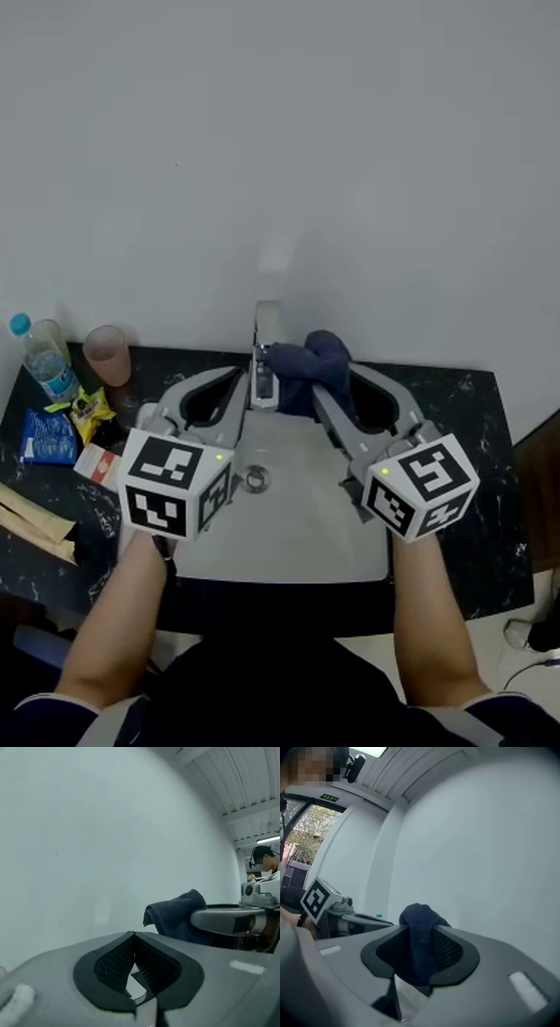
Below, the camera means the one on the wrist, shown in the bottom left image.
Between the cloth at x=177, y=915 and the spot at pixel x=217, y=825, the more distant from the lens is the spot at pixel x=217, y=825.
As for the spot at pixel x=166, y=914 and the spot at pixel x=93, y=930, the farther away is the spot at pixel x=93, y=930.
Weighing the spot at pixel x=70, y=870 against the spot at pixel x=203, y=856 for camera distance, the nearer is the spot at pixel x=70, y=870.
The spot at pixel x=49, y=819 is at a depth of 19.5 cm.
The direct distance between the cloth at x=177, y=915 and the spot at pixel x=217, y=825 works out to 187.6 cm.
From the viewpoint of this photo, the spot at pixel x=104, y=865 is 29.3 cm away.
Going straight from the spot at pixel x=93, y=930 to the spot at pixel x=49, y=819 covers 32.3 cm.
